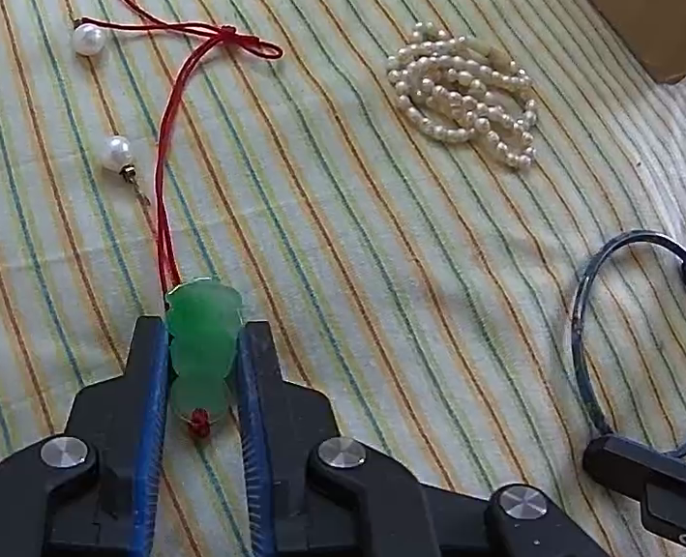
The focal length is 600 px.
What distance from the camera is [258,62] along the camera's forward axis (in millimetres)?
153

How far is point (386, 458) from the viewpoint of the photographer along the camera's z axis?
0.086 metres

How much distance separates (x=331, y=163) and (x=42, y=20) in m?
0.090

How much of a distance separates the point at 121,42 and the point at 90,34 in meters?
0.010

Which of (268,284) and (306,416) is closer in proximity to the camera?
(306,416)

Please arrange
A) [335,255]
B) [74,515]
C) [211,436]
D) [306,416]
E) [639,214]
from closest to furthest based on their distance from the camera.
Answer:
1. [74,515]
2. [306,416]
3. [211,436]
4. [335,255]
5. [639,214]

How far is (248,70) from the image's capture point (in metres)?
0.151

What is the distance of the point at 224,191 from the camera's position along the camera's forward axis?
0.138 metres

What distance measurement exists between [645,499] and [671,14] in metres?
0.164

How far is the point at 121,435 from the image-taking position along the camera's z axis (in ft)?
0.273

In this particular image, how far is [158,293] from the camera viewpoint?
0.412 ft

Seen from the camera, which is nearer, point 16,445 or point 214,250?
point 16,445

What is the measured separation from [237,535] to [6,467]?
0.057 metres

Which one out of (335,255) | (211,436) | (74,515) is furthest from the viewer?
(335,255)

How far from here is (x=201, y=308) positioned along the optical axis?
0.400ft

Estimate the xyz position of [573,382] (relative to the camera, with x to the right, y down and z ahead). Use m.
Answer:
(0.063, 0.029, 0.151)

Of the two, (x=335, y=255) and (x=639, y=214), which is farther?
(x=639, y=214)

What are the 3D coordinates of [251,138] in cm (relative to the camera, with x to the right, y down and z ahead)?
(-2.3, -3.5, 14.4)

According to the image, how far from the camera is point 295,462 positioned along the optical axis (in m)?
0.085

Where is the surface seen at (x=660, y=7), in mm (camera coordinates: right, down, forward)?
(127, -93, 186)

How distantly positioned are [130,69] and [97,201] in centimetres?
4.0

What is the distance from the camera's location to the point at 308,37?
162 mm
